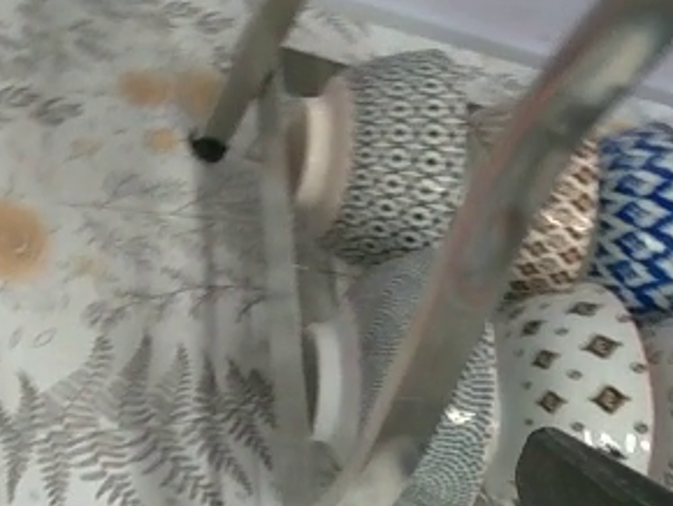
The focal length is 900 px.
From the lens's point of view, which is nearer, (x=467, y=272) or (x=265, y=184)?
(x=467, y=272)

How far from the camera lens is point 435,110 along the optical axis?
0.404m

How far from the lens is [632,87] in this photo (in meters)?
0.220

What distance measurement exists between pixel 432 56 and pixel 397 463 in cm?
22.3

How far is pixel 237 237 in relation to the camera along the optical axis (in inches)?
19.66

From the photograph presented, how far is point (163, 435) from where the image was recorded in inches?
16.14

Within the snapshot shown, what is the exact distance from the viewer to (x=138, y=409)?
0.411 m

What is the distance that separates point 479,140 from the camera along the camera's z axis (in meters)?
0.405

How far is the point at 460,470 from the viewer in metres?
0.342

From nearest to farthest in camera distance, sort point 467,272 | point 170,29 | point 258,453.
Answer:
point 467,272 → point 258,453 → point 170,29

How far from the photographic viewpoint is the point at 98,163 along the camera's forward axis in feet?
1.586

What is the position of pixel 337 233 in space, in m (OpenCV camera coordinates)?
(0.000, -0.008, 0.420)

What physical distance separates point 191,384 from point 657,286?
0.237 meters

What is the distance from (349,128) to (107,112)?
16.9 cm

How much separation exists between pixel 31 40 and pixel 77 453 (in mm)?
251

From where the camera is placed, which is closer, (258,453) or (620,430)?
(620,430)

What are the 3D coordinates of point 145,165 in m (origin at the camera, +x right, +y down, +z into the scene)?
(-0.106, -0.047, 0.497)

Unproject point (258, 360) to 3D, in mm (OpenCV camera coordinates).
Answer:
(-40, 56, 458)

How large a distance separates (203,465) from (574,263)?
0.649 feet

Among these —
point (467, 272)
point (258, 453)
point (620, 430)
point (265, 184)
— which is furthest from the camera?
point (265, 184)

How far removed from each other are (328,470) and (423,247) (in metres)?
0.113

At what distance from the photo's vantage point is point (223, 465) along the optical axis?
16.35 inches

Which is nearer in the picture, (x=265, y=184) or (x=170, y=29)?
(x=265, y=184)
